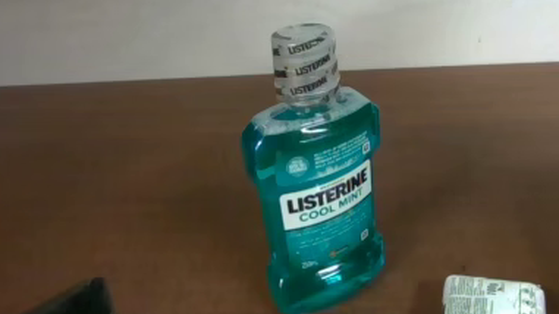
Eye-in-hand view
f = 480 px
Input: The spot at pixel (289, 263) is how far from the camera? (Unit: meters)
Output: about 0.278 m
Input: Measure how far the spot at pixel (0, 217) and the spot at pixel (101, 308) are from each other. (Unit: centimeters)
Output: about 39.4 cm
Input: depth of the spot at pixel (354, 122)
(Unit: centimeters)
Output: about 24.4 cm
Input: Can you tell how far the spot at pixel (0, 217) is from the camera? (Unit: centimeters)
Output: about 43.8 cm
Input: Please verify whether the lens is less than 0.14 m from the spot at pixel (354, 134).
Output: no
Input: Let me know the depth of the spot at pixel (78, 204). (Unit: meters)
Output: about 0.439 m
